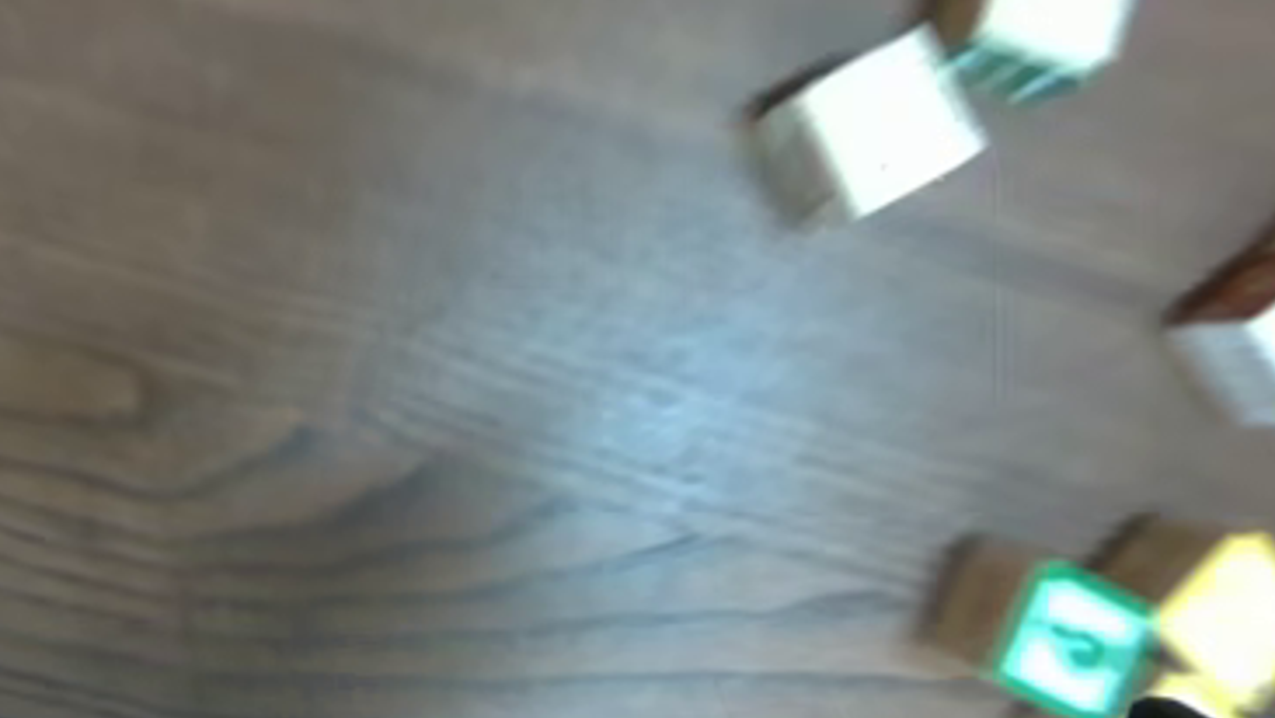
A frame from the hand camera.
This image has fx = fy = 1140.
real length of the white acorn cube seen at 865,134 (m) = 0.045
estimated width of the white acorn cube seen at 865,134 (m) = 0.031
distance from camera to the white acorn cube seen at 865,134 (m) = 0.246
